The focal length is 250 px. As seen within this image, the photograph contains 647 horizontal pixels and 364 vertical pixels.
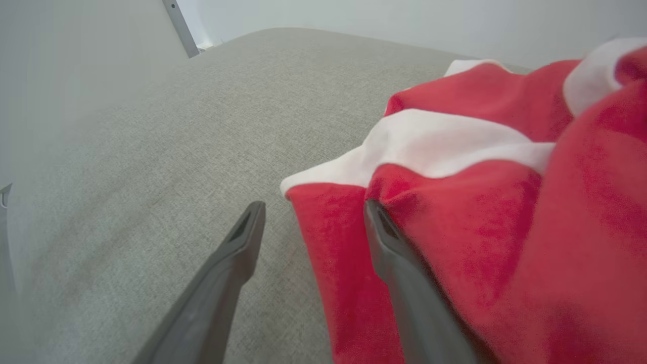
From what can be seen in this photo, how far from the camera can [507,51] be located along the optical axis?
1.144 ft

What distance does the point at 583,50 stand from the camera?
0.29 metres

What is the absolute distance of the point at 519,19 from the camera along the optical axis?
0.32 m

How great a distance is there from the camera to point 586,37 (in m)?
0.28

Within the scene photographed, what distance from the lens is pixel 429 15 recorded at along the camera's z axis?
396mm

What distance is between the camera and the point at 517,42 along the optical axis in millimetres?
335

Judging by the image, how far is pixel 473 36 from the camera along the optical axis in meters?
0.37

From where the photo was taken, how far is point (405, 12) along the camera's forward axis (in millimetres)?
419

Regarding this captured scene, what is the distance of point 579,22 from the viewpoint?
27.9 centimetres
